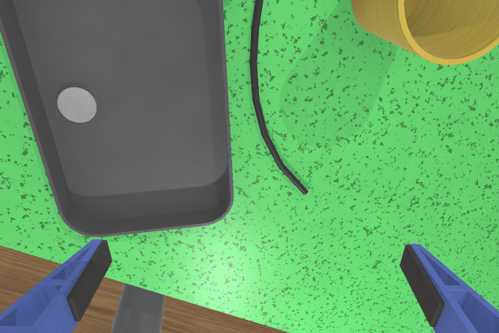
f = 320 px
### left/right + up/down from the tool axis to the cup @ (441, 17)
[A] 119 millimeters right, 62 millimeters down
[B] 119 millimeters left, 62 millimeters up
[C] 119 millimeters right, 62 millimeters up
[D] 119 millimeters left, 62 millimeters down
C

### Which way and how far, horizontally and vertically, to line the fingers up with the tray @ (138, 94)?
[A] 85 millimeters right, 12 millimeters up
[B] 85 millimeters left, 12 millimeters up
B

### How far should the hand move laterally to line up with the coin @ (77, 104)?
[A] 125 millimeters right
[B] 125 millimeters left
B

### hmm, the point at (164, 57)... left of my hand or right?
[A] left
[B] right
A

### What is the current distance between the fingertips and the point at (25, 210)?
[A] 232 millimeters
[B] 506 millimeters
A

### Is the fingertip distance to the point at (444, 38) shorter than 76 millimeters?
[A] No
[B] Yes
A

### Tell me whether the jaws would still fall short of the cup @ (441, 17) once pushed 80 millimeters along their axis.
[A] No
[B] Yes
B

